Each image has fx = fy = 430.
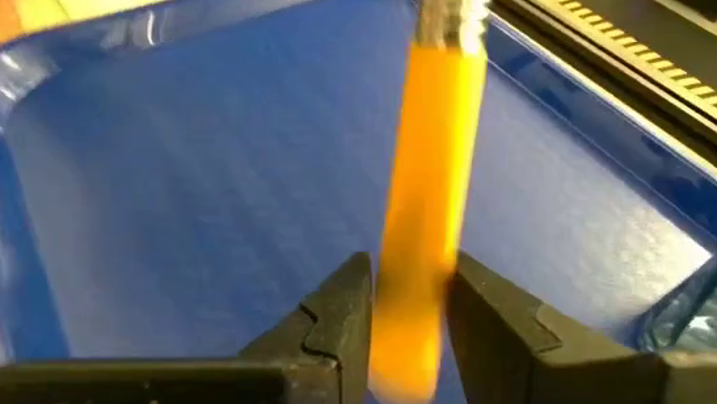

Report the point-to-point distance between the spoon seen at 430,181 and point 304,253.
approximately 14.0 cm

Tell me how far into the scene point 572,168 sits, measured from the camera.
approximately 26.7 cm

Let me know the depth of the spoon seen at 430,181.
approximately 9.1 cm

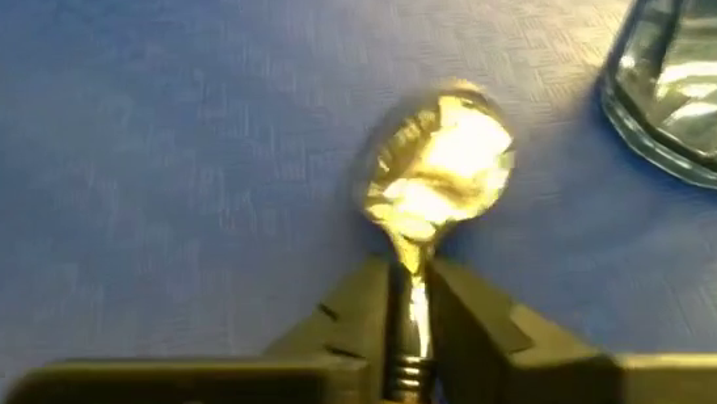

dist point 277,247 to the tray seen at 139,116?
approximately 6.9 cm

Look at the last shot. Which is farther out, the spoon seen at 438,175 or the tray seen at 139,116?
the tray

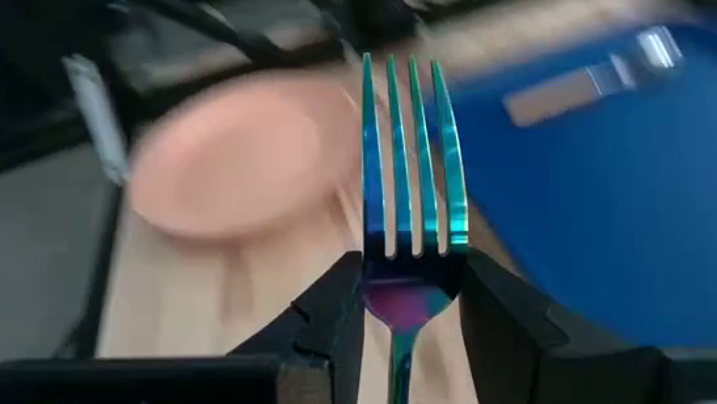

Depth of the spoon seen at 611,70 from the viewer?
approximately 45.0 cm

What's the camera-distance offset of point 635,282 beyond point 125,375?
approximately 25.7 cm

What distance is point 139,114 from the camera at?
approximately 56.8 cm

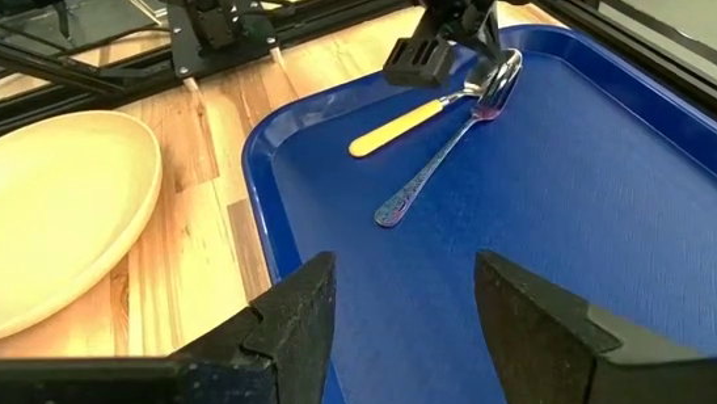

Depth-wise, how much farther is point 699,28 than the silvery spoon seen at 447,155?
approximately 135.1 cm

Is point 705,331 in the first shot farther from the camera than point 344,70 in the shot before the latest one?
no

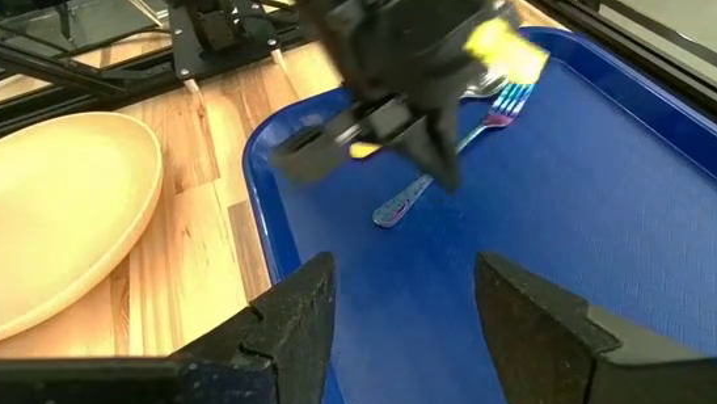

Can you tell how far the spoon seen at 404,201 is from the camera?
approximately 34.2 cm

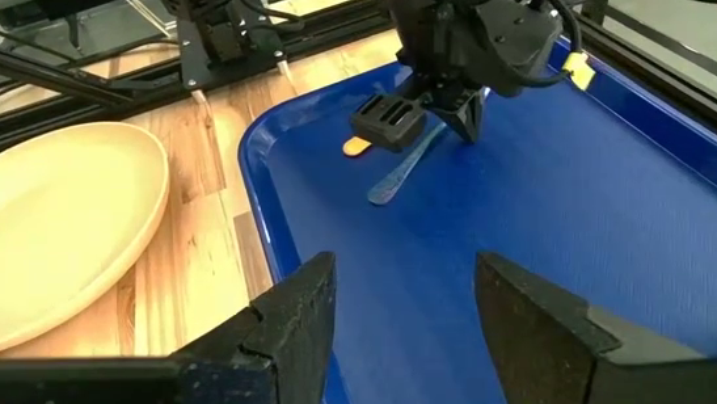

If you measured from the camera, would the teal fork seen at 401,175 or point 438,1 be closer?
point 438,1

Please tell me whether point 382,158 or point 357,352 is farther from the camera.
point 382,158

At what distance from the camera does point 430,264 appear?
approximately 31.3 cm

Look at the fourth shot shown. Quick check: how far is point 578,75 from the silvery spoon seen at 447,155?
approximately 16.3 cm

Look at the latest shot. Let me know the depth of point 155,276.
approximately 34.9 cm

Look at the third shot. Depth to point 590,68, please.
approximately 45.7 cm

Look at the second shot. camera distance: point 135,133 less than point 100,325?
no

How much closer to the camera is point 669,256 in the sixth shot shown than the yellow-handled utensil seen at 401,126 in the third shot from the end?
10.7 cm

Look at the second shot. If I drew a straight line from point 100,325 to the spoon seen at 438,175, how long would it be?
approximately 9.5 cm

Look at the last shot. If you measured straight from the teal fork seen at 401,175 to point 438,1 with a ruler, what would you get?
approximately 14.7 cm

